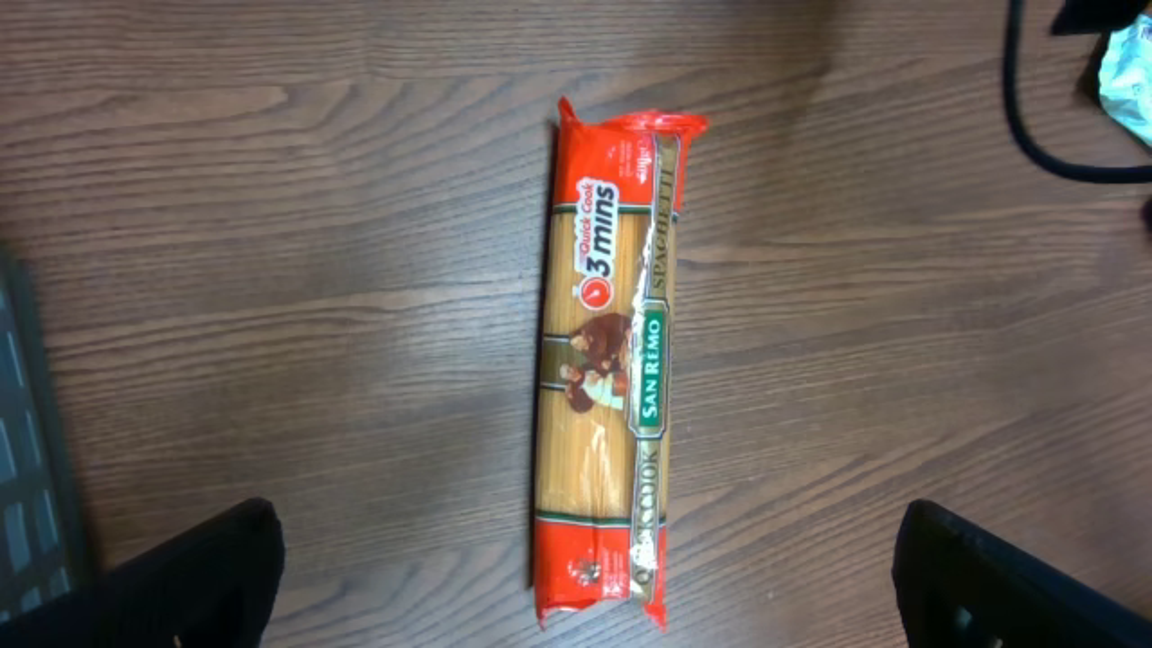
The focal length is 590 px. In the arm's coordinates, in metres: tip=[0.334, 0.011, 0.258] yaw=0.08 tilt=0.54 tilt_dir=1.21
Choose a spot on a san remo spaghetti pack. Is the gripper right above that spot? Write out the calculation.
San remo spaghetti pack: pixel (609, 360)
Where the gripper would land: (467, 390)
Gap right in the picture ≈ 0.077 m
Gap up in the picture ≈ 0.019 m
Picture right, in the arm's axes = (cos(yaw), sin(yaw)) = (cos(0.08), sin(0.08)) = (0.997, 0.080)
Picture up, in the arm's axes = (-sin(yaw), cos(yaw)) = (-0.080, 0.997)
Move = gap right × picture right + gap up × picture up = 0.077 × (0.997, 0.080) + 0.019 × (-0.080, 0.997) = (0.075, 0.025) m
Target = tip + move = (0.334, 0.011) + (0.075, 0.025) = (0.409, 0.036) m
Distance to move = √(0.075² + 0.025²) = 0.079 m
Lined up (within 0.02 m)? 0.079 ≥ 0.02, so no
